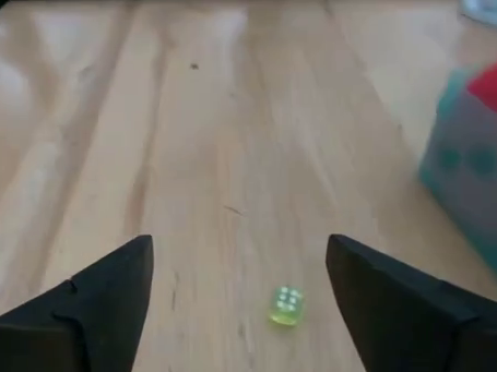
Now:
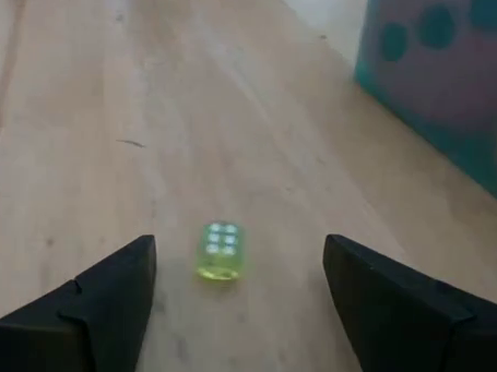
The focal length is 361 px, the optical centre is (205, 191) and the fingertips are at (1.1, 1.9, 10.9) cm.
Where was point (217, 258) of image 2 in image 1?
[284, 312]
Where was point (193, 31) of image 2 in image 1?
[288, 112]
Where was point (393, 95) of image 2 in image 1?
[446, 199]
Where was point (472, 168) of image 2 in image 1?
out of view
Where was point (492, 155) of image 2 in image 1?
out of view
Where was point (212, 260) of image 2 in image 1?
[280, 312]
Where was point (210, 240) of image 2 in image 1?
[280, 297]
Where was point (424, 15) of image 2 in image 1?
[473, 149]
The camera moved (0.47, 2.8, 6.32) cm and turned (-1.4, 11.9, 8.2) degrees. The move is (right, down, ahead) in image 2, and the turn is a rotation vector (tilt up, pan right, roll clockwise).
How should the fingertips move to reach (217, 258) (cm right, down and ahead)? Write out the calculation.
Same point in image 1: (284, 312)
Lens distortion: small
Without the rotation = (284, 312) rotated by (1.4, -11.9, -8.2) degrees = (223, 292)
Shift in y = 292 - 258 = 34 px
Pixels from centre = 292 - 191 = 101 px
Depth = (focal length · move down - pixels from centre · move ahead) / shift = (361 · 2.8 - 101 · 6.32) / 34 = (1010.8 - 638.32) / 34 = 372.48 / 34 = 11.0 cm
Right of the camera = (x - centre x) · depth / focal length = (217 - 205) · 11.0 / 361 = 0.4 cm
Down from the camera = (y - centre y) · depth / focal length = (258 - 191) · 11.0 / 361 = 2.0 cm
Offset = (right, down, depth) - fingertips = (0.4, 2.0, 11.0) - (1.1, 1.9, 10.9) = (-0.7, 0.1, 0.1) cm
Would the fingertips close on that exact spot? yes
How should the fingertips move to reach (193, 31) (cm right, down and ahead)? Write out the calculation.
Same point in image 1: (288, 112)
Lens distortion: small
Without the rotation = (288, 112) rotated by (1.4, -11.9, -8.2) degrees = (200, 99)
Shift in y = 99 - 31 = 68 px
Pixels from centre = 99 - 191 = -92 px
Depth = (focal length · move down - pixels from centre · move ahead) / shift = (361 · 2.8 - (-92) · 6.32) / 68 = (1010.8 - (-581.44)) / 68 = 1592.24 / 68 = 23.4 cm
Right of the camera = (x - centre x) · depth / focal length = (193 - 205) · 23.4 / 361 = -0.8 cm
Down from the camera = (y - centre y) · depth / focal length = (31 - 191) · 23.4 / 361 = -10.4 cm
Offset = (right, down, depth) - fingertips = (-0.8, -10.4, 23.4) - (1.1, 1.9, 10.9) = (-1.9, -12.3, 12.5) cm
Would the fingertips close on that exact spot? no
